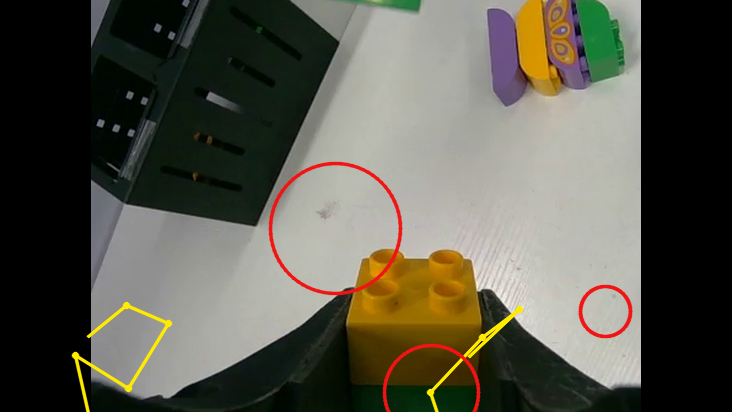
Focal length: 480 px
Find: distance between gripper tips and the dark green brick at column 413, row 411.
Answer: 3.8 centimeters
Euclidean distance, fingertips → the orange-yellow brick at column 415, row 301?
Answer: 3.4 centimeters
